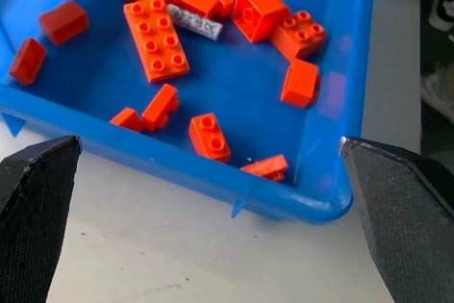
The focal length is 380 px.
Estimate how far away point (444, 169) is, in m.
0.073
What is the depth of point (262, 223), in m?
0.225
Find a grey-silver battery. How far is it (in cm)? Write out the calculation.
Position in the image: (182, 17)
Opposite edges: (169, 12), (219, 33)
Apparent size = √((219 − 169)² + (33 − 12)²) = 54 px
True size ≈ 4.0 cm
Distance = focal length × true size ÷ apparent size = 380 × 4.0 ÷ 54 = 28.1 cm
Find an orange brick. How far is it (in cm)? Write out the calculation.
Position in the image: (156, 40)
Opposite edges: (143, 1), (169, 77)
Apparent size = √((169 − 143)² + (77 − 1)²) = 80 px
True size ≈ 5.9 cm
Distance = focal length × true size ÷ apparent size = 380 × 5.9 ÷ 80 = 28.0 cm
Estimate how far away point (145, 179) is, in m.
0.233
